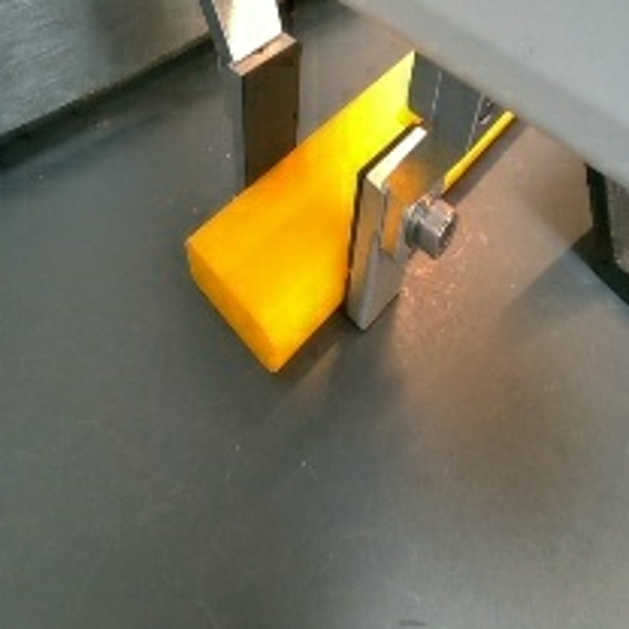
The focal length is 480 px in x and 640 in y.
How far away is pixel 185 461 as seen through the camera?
119 mm

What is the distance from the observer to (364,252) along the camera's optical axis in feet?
0.39

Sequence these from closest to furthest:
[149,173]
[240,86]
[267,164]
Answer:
[240,86], [267,164], [149,173]

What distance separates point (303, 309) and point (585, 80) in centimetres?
8.2

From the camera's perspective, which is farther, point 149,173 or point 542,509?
point 149,173

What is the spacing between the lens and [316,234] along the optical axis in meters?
0.13

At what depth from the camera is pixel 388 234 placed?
0.372ft

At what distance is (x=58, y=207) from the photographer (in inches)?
6.26

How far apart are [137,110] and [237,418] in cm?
11.2

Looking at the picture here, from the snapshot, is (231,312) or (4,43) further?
(4,43)

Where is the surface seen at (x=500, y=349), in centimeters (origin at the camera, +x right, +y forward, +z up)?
(5.3, 14.0, -0.8)

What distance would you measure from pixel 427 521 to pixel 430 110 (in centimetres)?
7.2

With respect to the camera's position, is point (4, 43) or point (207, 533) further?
point (4, 43)

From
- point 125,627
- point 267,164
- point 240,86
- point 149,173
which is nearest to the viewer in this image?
point 125,627

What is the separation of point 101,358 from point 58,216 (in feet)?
0.17

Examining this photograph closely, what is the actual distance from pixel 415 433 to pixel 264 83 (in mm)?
82

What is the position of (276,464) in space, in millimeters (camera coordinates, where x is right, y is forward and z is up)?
(-10, 120, -29)

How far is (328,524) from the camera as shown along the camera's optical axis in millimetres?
114

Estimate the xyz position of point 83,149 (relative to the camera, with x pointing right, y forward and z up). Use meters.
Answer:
(-0.087, 0.173, 0.046)

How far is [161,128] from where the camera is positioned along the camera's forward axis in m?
0.18

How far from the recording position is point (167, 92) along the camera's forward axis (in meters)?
0.19

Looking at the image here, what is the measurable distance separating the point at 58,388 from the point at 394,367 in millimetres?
94

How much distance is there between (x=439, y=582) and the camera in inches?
4.28
